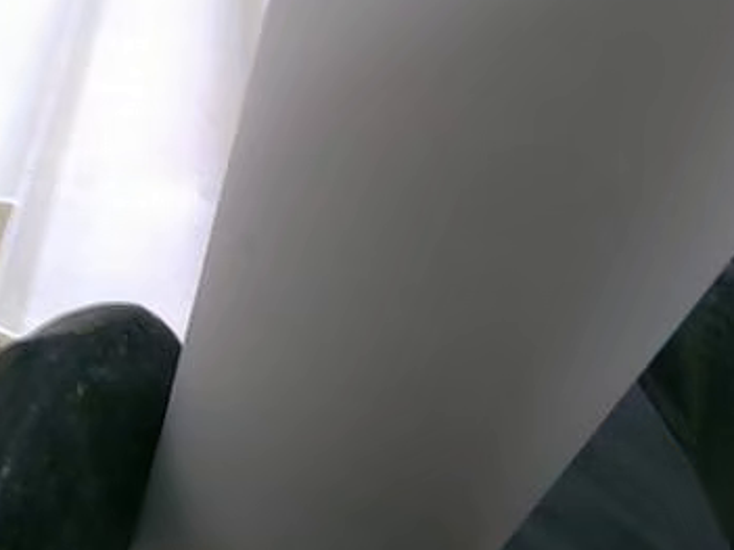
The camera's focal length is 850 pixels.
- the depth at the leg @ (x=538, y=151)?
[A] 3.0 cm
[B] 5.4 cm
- [B]
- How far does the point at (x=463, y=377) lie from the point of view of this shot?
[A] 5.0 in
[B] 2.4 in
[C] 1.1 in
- [B]
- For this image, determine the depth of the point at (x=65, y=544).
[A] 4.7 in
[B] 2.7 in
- [B]
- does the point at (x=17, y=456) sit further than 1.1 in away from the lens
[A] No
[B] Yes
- [B]
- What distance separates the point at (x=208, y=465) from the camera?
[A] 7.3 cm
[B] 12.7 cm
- [A]
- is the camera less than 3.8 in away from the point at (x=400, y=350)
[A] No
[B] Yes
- [B]
